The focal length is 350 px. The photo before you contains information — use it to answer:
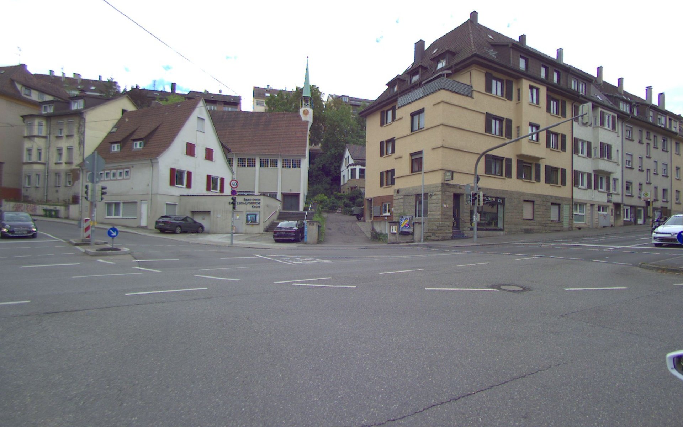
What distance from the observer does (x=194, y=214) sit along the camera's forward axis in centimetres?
3340

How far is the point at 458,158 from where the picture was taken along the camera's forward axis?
25048 millimetres

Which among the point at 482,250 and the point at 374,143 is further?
the point at 374,143

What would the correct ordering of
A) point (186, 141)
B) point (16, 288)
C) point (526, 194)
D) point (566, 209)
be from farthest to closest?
1. point (186, 141)
2. point (566, 209)
3. point (526, 194)
4. point (16, 288)

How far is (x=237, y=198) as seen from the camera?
31811 mm

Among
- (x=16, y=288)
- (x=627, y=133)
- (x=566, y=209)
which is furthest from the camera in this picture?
(x=627, y=133)

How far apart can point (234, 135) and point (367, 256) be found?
42.4 m

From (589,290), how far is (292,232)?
1956cm

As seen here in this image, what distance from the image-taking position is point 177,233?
2718cm

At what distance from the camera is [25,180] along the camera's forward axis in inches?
1614

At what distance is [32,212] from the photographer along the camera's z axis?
126 feet

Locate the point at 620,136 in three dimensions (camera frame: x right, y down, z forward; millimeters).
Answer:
(29828, -8270, 37793)

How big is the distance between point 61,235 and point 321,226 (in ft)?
58.4

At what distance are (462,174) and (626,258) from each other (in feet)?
46.7

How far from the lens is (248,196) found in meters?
31.5

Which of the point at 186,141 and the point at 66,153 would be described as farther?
the point at 66,153

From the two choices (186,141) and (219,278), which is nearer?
(219,278)

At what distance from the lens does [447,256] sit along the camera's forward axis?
42.0 ft

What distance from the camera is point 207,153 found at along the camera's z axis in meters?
36.6

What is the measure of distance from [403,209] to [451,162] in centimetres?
493

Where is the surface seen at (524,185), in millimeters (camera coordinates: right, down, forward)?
(14870, -2440, 28939)

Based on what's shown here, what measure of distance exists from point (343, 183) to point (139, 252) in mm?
46987

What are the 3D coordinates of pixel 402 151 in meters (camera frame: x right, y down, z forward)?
(4.61, -4.90, 27.50)
